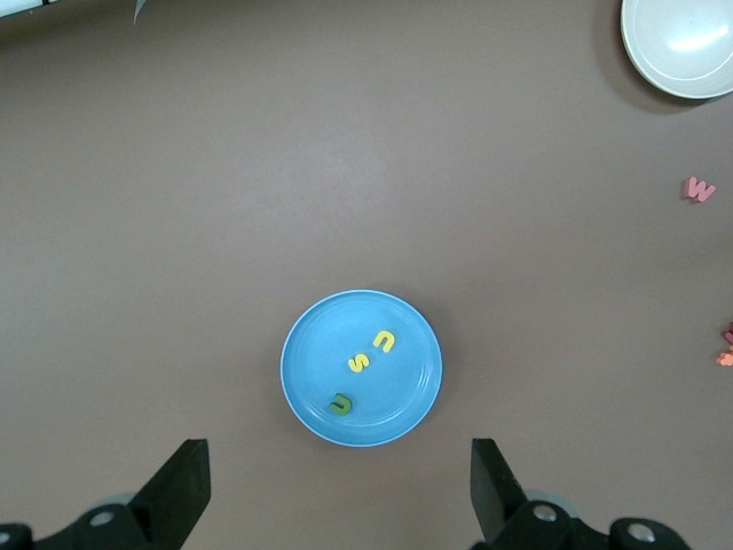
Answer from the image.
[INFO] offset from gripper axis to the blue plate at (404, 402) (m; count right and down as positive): [0.05, 0.13]
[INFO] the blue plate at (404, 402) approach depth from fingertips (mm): 391
